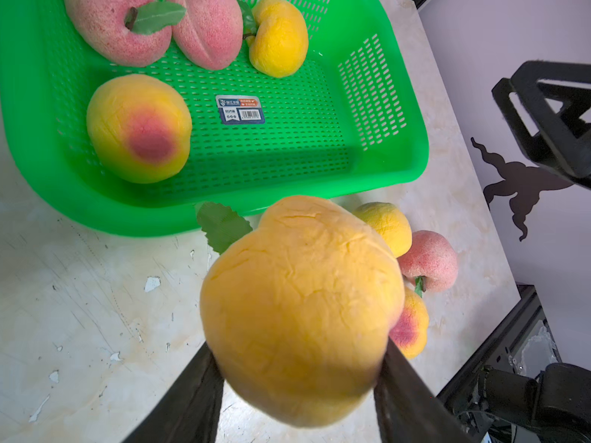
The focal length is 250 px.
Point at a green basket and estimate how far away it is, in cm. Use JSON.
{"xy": [149, 215], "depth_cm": 14.7}
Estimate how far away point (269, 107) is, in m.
0.321
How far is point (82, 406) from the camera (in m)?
0.182
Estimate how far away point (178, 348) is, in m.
0.219
